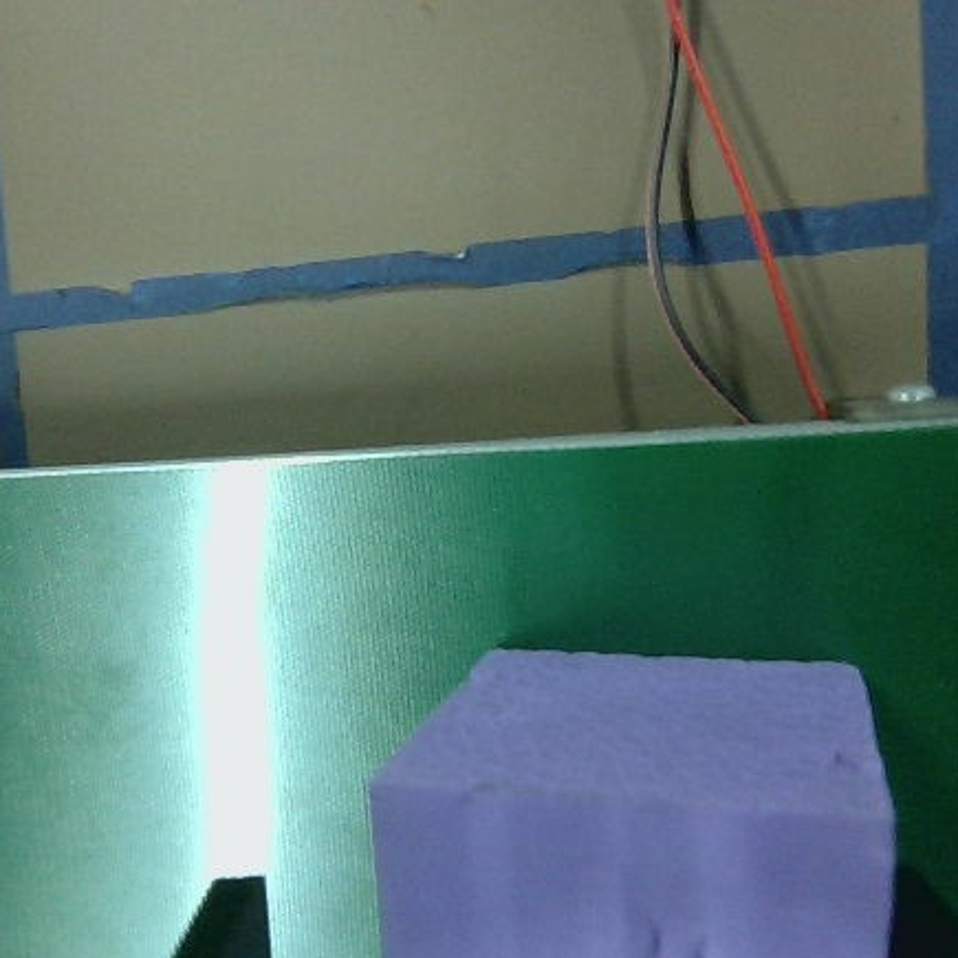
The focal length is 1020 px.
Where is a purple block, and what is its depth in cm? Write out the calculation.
Pixel: (635, 853)
Edges: (375, 854), (893, 854)
Size in the image = 893 − 375 = 518 px
Actual size ≈ 6.7 cm
Distance = focal length × actual size ÷ size in the image = 1020 × 6.7 ÷ 518 = 13.2 cm
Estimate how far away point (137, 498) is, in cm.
19.2
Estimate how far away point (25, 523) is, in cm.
19.9
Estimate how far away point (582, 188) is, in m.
0.23
